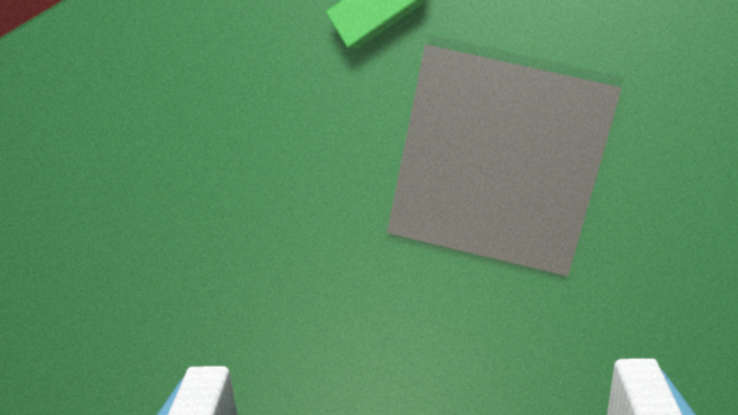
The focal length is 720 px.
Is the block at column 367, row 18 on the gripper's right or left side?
left
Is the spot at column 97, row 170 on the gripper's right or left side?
left
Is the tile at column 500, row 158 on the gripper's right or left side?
right
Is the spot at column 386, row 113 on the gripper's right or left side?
left
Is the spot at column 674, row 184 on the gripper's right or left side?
right
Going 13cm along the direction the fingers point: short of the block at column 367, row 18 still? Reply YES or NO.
YES
